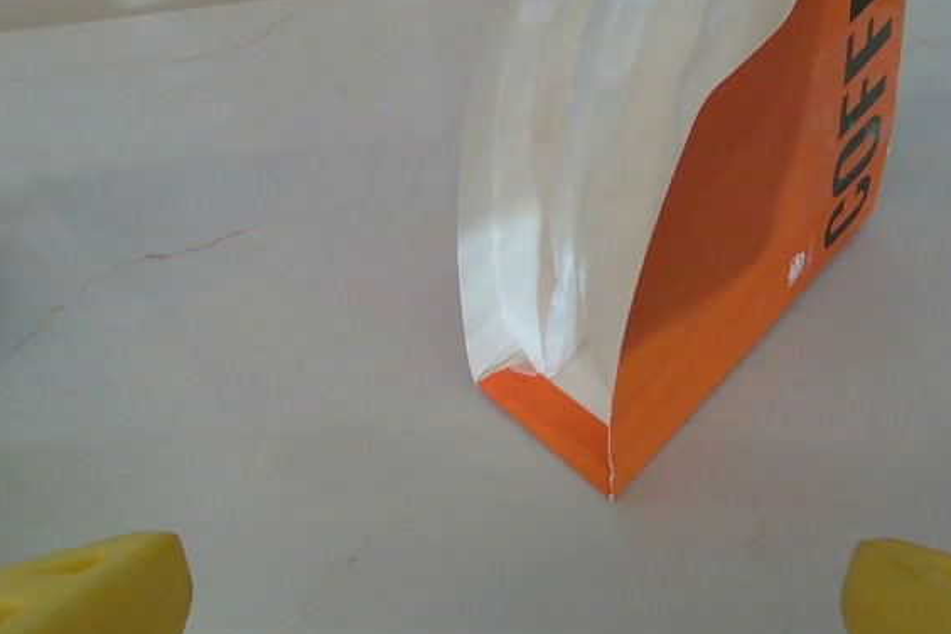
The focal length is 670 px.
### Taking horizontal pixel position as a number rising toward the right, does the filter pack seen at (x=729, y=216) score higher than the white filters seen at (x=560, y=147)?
yes

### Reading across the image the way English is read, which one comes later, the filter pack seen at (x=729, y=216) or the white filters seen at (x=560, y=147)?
the filter pack

